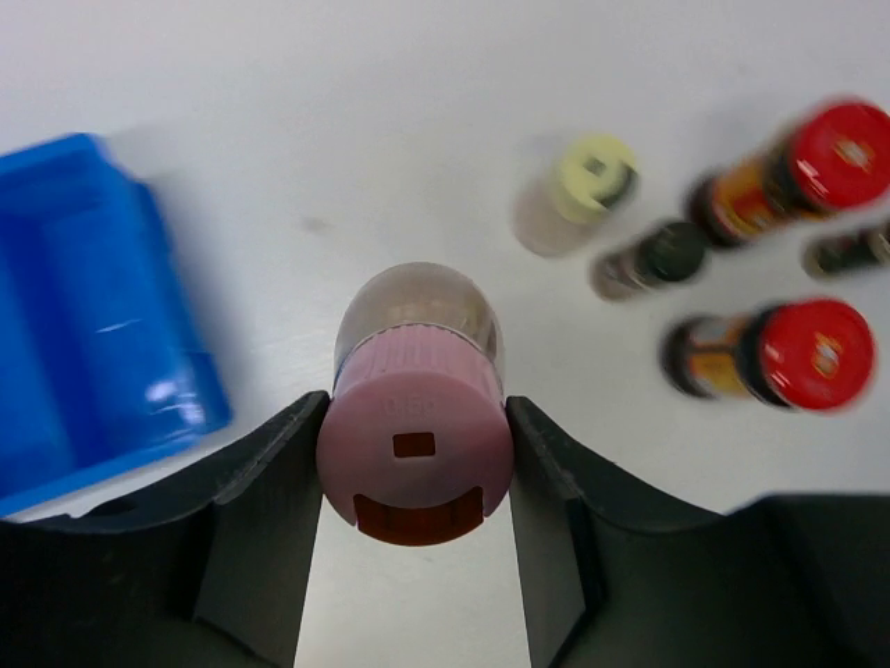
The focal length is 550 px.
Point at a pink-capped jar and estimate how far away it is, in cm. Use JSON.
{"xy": [415, 444], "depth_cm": 11.9}
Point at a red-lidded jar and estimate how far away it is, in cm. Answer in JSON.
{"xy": [804, 355], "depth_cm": 29.7}
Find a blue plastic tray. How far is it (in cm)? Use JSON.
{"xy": [109, 383], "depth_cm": 38.8}
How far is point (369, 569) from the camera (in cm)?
39.9
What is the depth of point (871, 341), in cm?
30.2
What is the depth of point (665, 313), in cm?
43.0
